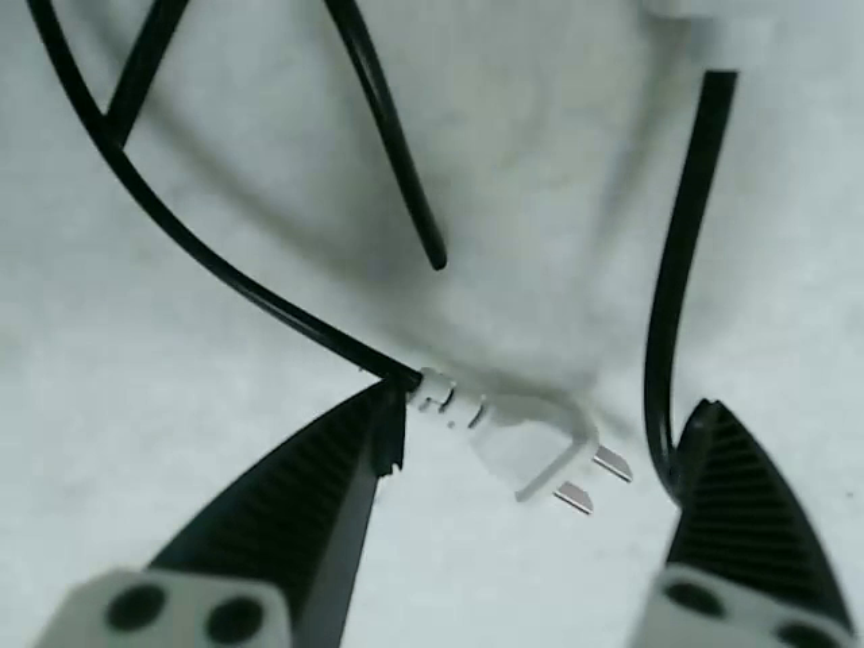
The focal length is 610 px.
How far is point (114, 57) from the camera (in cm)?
10.7
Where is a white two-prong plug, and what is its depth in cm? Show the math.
Position in the image: (535, 444)
Edge pixels: (508, 486), (532, 397)
Size in the image = √((532 − 508)² + (486 − 397)²) = 92 px
Real size ≈ 2.2 cm
Depth = focal length × real size / size in the image = 610 × 2.2 / 92 = 14.6 cm
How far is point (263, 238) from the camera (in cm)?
12.3
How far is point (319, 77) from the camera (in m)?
0.109
